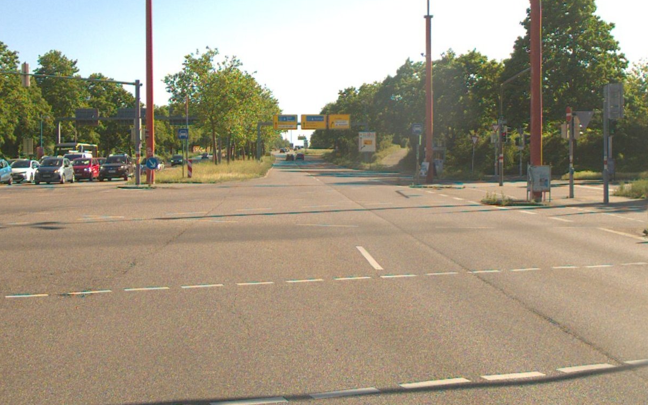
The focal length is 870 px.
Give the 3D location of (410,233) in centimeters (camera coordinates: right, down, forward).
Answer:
(179, 62, 1805)

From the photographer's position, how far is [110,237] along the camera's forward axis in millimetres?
16664

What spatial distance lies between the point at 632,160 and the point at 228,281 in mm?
61274

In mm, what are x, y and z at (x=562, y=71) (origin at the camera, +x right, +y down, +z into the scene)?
(17126, -8995, 62932)

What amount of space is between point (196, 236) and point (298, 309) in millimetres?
8038

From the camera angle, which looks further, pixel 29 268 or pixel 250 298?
pixel 29 268

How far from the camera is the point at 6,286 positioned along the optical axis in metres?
10.6

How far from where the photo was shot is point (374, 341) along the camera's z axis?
7.58 m

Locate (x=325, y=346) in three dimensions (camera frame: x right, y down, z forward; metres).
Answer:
(0.01, 1.15, 7.34)

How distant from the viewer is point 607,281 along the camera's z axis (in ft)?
38.1

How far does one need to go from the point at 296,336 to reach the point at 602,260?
7617 mm

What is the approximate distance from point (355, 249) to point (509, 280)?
148 inches

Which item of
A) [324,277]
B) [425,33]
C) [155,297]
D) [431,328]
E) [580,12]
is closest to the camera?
[431,328]

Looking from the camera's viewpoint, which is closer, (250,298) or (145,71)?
(250,298)

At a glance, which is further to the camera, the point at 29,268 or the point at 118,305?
the point at 29,268

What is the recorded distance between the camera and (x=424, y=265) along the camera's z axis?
1315 cm

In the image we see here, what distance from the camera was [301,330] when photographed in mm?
8031

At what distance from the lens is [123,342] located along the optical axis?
24.7 feet

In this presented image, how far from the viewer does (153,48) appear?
155 ft

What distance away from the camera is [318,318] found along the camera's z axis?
8.64 meters

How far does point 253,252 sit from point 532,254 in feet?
15.0

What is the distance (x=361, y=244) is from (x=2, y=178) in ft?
127

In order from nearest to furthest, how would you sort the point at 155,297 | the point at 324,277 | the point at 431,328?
1. the point at 431,328
2. the point at 155,297
3. the point at 324,277
